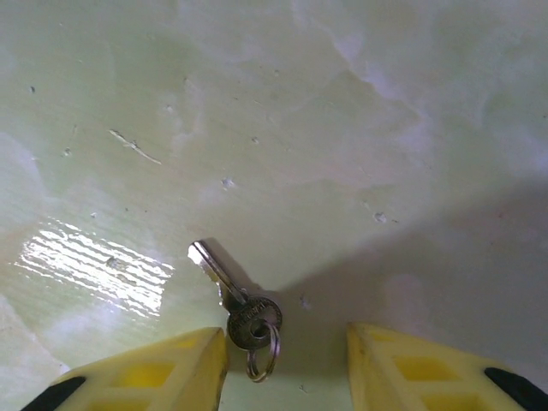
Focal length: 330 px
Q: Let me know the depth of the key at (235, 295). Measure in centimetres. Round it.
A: 9 cm
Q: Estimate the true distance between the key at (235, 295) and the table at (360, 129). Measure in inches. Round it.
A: 2 in
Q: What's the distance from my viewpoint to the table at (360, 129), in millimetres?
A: 90 mm
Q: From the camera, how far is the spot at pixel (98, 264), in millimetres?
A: 92 mm
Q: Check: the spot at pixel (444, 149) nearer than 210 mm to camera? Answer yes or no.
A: Yes
